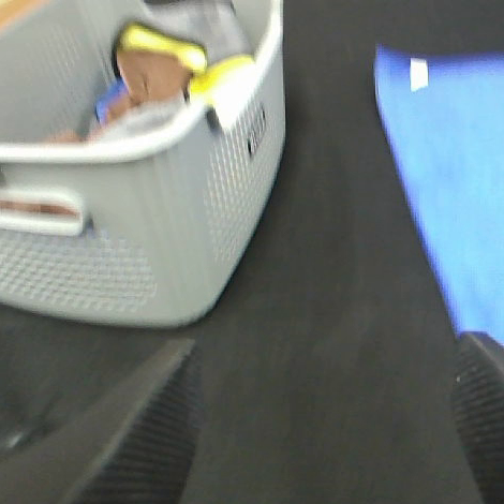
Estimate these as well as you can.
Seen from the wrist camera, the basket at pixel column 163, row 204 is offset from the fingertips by 0.103 m left.
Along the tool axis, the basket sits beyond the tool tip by 0.242 m.
